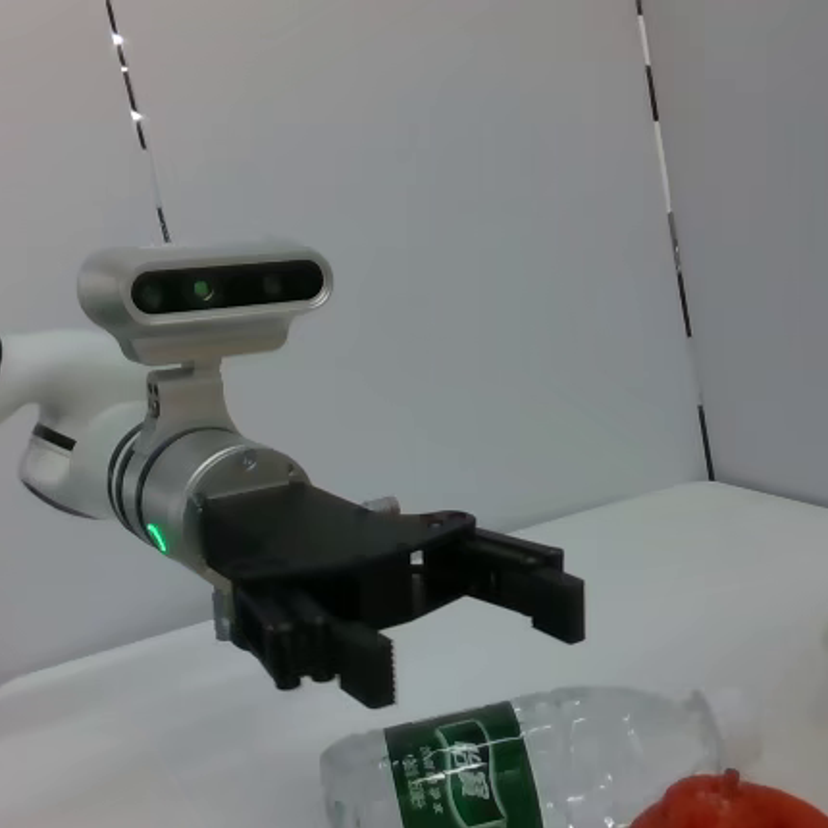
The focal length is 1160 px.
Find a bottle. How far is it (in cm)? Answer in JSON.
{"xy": [470, 790], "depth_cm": 45.9}
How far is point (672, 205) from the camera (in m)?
0.95
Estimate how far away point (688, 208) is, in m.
0.93
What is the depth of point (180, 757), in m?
0.66
